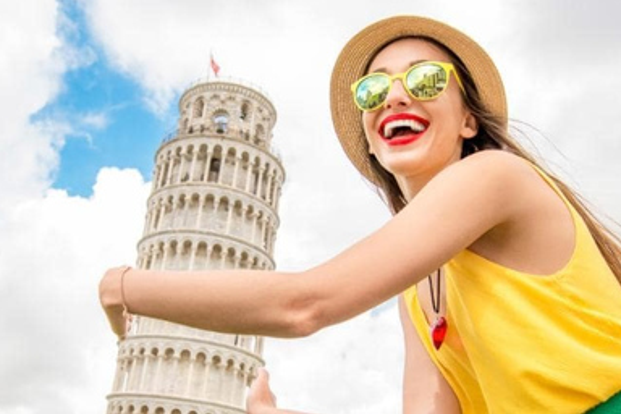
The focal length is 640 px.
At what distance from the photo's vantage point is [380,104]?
1.95 meters

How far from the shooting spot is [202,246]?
163 feet

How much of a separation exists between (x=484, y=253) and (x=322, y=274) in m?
0.50

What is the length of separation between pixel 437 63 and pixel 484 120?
0.23 meters

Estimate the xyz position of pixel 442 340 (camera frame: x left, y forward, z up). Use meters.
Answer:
(-0.37, 1.79, -0.38)

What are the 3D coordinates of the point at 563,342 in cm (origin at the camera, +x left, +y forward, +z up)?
(-54, 137, -29)

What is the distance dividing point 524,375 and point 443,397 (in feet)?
1.87

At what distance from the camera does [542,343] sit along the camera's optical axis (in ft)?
4.55

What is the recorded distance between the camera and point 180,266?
49822 mm

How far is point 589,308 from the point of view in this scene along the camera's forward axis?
4.72 feet

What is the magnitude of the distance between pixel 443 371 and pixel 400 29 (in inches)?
41.8

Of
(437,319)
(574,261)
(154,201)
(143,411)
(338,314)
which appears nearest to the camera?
(338,314)

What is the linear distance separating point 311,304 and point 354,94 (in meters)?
1.02

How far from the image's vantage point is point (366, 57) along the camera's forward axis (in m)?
2.19

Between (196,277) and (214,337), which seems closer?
(196,277)

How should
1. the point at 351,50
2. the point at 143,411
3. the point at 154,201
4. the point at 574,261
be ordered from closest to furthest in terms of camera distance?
the point at 574,261 → the point at 351,50 → the point at 143,411 → the point at 154,201

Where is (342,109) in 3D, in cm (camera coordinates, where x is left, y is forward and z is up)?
(-11, 234, 34)

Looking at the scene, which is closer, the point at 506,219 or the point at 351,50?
the point at 506,219

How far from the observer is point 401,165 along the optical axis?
1.85 meters

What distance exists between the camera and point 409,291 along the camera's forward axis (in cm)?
205

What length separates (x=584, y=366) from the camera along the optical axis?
1359mm

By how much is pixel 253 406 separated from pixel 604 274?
117 cm
